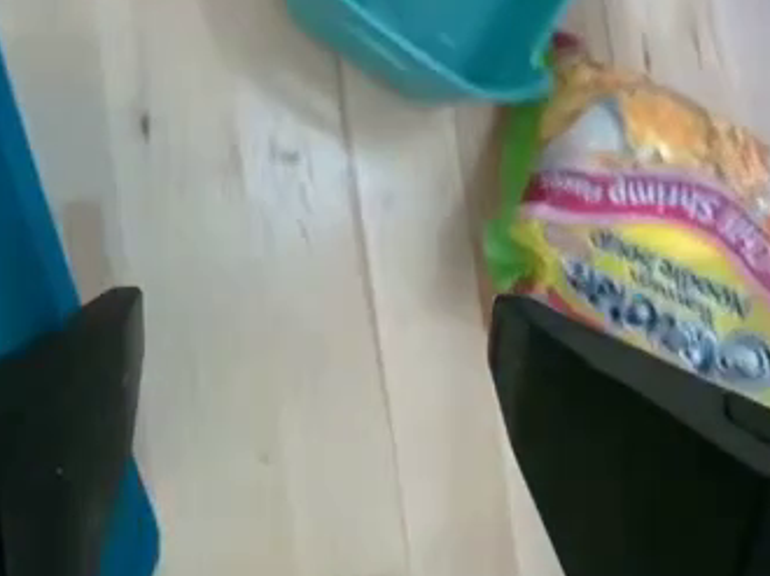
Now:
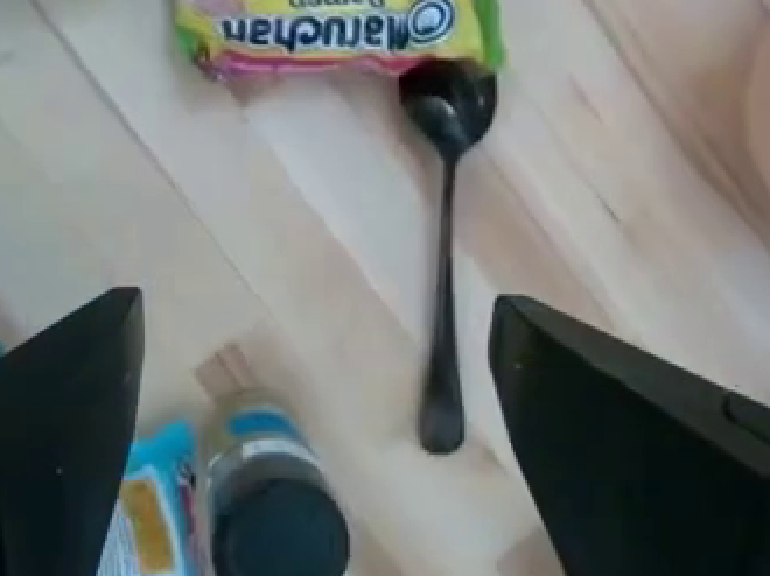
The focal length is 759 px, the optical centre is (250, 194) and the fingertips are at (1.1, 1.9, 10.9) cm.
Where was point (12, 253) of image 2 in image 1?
[186, 370]
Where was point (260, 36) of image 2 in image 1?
[599, 296]
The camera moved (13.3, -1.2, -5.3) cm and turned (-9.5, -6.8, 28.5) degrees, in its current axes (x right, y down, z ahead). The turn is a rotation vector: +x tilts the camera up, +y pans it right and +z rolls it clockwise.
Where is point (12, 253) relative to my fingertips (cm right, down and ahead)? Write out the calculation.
In image 1: (186, 370)
Lens distortion: small
Without the rotation = (186, 370) rotated by (9.5, 6.8, -28.5) degrees = (333, 233)
Parallax in x = 333 - 12 = 321 px
Pixels from centre = 333 - 250 = 83 px
Depth = (focal length * move right - pixels from centre * move ahead) / parallax = (759 * 13.3 - 83 * (-5.3)) / 321 = (10094.7 - (-439.9)) / 321 = 10534.6 / 321 = 32.8 cm
Right of the camera = (x - centre x) * depth / focal length = (12 - 250) * 32.8 / 759 = -10.3 cm
Down from the camera = (y - centre y) * depth / focal length = (253 - 194) * 32.8 / 759 = 2.5 cm
Offset = (right, down, depth) - fingertips = (-10.3, 2.5, 32.8) - (1.1, 1.9, 10.9) = (-11.4, 0.6, 21.9) cm
Between the fingers? no
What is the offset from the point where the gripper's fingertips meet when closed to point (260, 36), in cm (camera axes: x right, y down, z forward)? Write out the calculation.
In image 1: (599, 296)
Lens distortion: small
Without the rotation = (599, 296) rotated by (9.5, 6.8, -28.5) degrees = (691, -39)
Parallax in x = 691 - 260 = 431 px
Pixels from centre = 691 - 250 = 441 px
Depth = (focal length * move right - pixels from centre * move ahead) / parallax = (759 * 13.3 - 441 * (-5.3)) / 431 = (10094.7 - (-2337.3)) / 431 = 12432 / 431 = 28.8 cm
Right of the camera = (x - centre x) * depth / focal length = (260 - 250) * 28.8 / 759 = 0.4 cm
Down from the camera = (y - centre y) * depth / focal length = (36 - 194) * 28.8 / 759 = -6.0 cm
Offset = (right, down, depth) - fingertips = (0.4, -6.0, 28.8) - (1.1, 1.9, 10.9) = (-0.7, -7.9, 17.9) cm
Between the fingers? no
